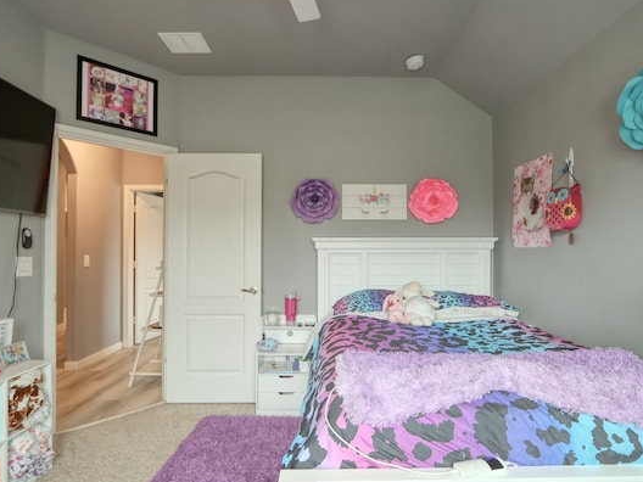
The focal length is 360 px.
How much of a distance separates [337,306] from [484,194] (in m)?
1.57

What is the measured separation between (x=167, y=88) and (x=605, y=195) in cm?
312

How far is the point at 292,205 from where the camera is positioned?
118 inches

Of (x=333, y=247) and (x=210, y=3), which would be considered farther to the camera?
(x=333, y=247)

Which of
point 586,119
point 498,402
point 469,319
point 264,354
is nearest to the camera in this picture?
point 498,402

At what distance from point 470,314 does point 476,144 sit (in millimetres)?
1511

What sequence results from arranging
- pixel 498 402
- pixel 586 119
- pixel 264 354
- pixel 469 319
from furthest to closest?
1. pixel 264 354
2. pixel 469 319
3. pixel 586 119
4. pixel 498 402

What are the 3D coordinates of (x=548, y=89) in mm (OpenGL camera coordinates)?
(1429, 952, -2214)

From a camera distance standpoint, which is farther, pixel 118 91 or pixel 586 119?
pixel 118 91

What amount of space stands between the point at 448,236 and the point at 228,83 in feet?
7.47

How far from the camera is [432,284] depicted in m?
2.92

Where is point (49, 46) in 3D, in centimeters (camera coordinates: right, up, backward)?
(-178, 127, -242)

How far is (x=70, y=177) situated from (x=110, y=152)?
0.58 meters

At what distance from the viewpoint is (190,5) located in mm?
2167

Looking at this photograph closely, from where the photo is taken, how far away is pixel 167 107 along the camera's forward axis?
2.99 m

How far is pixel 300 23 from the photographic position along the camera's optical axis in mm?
2311

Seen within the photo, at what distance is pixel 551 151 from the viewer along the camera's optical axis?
7.20 ft

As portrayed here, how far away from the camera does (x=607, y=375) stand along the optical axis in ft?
3.90

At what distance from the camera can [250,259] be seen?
2933 millimetres

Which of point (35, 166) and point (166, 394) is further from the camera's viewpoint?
point (166, 394)

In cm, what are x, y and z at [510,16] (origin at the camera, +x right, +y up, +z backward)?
(107, 127, -200)

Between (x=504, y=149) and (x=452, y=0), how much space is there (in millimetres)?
1218

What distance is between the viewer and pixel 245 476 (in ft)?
6.12
